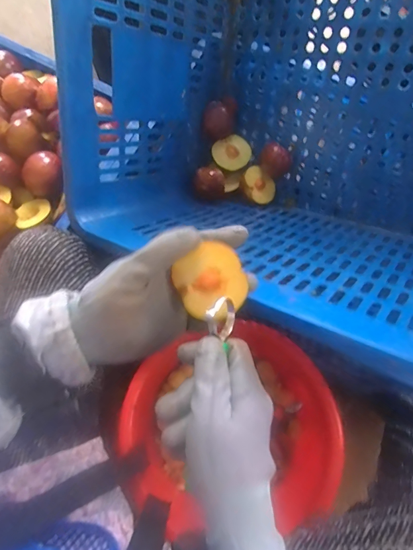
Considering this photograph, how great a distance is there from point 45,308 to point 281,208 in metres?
0.418

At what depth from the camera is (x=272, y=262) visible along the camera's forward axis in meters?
0.403

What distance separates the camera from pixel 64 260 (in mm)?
398

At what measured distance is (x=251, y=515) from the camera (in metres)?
0.218

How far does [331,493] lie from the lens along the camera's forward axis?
1.514ft

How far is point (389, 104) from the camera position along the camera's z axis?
0.485 metres

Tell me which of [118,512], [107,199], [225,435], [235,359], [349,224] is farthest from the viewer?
[349,224]

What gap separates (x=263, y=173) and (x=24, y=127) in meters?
0.356

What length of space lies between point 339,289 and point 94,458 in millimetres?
323

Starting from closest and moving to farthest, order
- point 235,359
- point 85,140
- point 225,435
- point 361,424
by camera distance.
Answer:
point 225,435 → point 235,359 → point 85,140 → point 361,424

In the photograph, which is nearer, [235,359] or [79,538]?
[235,359]

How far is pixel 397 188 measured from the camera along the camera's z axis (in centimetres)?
50.3

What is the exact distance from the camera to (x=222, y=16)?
56.2 centimetres

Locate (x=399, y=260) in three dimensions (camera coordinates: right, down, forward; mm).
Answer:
(228, -18, 438)

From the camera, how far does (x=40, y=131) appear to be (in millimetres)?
534

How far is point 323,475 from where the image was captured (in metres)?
0.476

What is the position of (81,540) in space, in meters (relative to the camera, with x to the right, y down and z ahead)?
(-0.117, 0.250, 0.349)

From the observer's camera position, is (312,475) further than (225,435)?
Yes

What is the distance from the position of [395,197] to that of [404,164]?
4.4 cm

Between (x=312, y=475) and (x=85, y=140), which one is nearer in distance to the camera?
(x=85, y=140)

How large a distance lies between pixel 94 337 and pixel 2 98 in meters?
0.472

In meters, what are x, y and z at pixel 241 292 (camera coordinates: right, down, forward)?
(0.027, 0.014, 0.292)

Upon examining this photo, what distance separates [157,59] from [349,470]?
0.738 meters
